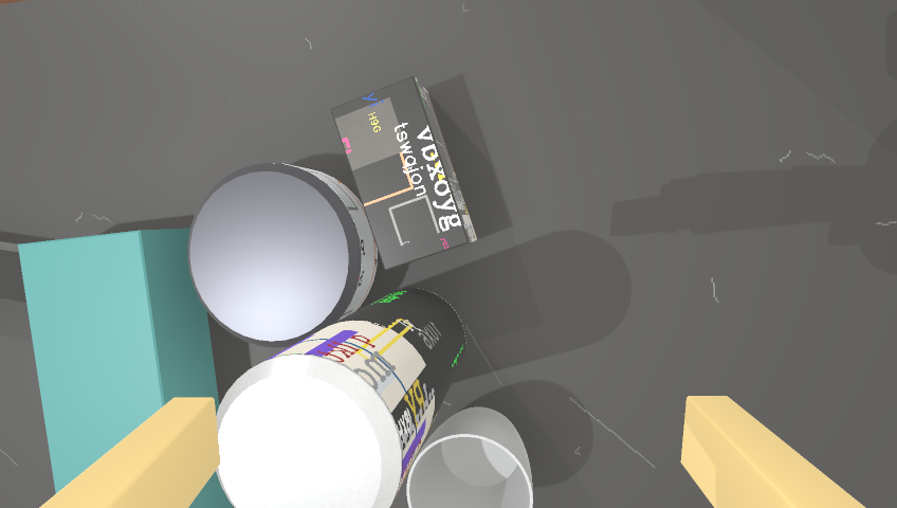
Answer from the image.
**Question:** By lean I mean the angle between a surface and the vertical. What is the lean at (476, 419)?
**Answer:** 5 deg

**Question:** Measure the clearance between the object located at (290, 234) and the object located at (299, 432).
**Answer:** 5 millimetres

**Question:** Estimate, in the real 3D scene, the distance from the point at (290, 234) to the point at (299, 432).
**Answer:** 120 millimetres

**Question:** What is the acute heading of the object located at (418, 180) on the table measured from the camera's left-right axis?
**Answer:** 71 deg

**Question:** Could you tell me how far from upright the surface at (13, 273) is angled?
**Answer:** 90 deg

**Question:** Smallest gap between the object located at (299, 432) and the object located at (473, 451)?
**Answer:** 10 millimetres

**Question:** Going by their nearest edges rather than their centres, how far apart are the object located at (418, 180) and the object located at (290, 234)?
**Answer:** 6 millimetres

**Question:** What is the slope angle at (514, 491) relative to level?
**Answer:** 80 deg

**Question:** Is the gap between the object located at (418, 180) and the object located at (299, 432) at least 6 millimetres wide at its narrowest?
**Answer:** yes

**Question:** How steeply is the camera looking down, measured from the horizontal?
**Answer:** 80 deg

